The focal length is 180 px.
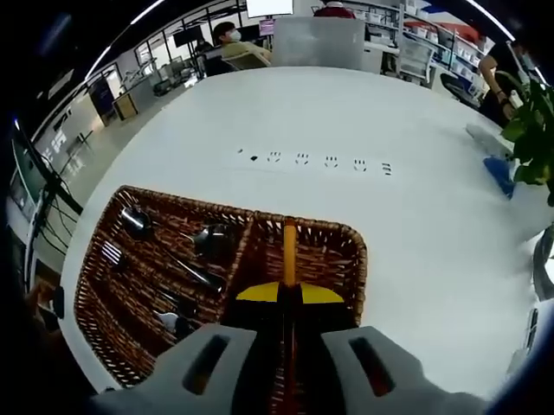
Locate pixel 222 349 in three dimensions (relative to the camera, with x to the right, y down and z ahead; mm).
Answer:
(-25, 57, 50)

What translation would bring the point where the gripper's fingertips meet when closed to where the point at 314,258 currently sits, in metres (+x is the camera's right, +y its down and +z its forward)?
(0.016, -0.001, 0.045)

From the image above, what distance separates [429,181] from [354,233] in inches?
8.06

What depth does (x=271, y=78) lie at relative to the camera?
52.8cm

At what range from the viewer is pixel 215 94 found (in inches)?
19.38

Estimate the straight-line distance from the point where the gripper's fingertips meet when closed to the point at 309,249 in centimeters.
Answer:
5.1

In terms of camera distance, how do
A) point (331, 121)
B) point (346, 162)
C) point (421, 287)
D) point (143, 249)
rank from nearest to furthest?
point (421, 287)
point (143, 249)
point (346, 162)
point (331, 121)

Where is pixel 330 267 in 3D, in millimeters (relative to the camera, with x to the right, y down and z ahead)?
(42, 63, 166)

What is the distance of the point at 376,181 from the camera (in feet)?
0.768

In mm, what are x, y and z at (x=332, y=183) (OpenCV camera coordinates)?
(61, -25, 238)

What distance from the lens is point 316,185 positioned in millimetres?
238

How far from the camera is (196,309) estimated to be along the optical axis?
0.147 m

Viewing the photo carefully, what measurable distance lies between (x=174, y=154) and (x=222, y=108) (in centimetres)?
18.6

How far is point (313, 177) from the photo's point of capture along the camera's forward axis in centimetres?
24.6

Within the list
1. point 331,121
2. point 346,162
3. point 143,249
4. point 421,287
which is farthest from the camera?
point 331,121

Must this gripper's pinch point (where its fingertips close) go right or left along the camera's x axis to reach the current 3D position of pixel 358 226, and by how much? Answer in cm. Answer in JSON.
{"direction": "right", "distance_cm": 7.1}

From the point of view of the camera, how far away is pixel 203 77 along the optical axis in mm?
3287

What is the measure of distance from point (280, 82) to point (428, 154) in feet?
1.532

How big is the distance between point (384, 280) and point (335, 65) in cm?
86.4

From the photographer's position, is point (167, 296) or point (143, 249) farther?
point (143, 249)

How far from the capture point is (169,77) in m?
3.342

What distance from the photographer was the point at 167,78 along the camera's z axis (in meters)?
3.319

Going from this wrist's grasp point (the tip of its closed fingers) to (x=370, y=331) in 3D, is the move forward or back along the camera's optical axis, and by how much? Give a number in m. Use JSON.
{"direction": "back", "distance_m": 0.072}

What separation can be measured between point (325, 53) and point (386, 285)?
90.2cm

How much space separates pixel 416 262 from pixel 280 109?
0.382 metres

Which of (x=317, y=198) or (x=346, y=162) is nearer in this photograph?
(x=317, y=198)

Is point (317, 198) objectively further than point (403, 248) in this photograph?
Yes
